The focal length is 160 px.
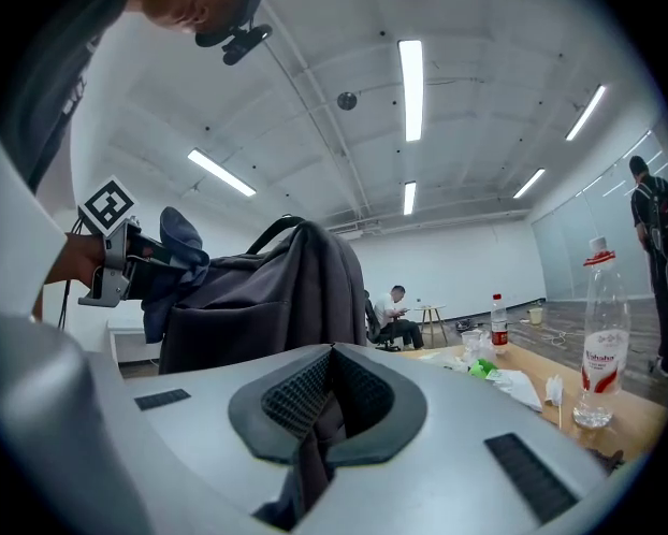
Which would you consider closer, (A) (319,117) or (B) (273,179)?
(A) (319,117)

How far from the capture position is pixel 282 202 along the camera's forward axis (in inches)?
146.83

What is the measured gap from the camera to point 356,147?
101.40 inches

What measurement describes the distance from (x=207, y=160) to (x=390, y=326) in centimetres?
345.2

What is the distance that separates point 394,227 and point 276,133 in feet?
11.915

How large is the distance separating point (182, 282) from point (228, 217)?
13.660 feet

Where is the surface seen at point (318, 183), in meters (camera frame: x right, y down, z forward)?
(-0.339, -1.837, 3.295)

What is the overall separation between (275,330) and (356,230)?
4.612m

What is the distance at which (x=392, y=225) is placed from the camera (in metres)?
4.393

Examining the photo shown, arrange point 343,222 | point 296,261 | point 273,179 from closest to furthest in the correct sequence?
point 296,261 → point 273,179 → point 343,222

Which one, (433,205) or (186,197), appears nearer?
(186,197)

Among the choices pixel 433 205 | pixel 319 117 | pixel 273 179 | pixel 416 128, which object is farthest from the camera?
pixel 433 205

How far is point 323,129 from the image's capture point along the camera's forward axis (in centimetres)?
206.5

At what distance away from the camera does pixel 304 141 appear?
2256 millimetres

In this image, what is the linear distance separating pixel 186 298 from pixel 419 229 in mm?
5028

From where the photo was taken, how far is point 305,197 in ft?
12.102

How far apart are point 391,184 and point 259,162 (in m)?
3.027

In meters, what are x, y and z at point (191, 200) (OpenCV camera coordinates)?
(-2.934, -1.373, 2.563)

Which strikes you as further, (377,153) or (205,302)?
(377,153)

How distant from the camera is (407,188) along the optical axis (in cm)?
265.0

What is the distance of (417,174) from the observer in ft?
10.850

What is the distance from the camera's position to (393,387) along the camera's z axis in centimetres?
5.8

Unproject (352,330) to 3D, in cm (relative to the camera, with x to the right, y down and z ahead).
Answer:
(1.7, 5.8, 14.4)
